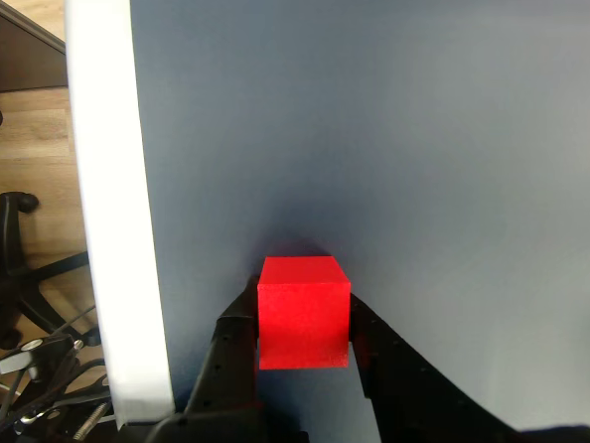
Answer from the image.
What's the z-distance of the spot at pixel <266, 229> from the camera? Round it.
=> That's 6 in.
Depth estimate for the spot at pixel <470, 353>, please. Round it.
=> 6 in or so.
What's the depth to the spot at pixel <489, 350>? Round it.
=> It's 6 in away.
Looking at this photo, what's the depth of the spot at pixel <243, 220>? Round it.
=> The camera is 6 in from the spot at pixel <243, 220>.
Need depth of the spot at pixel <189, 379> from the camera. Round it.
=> That's 6 in.
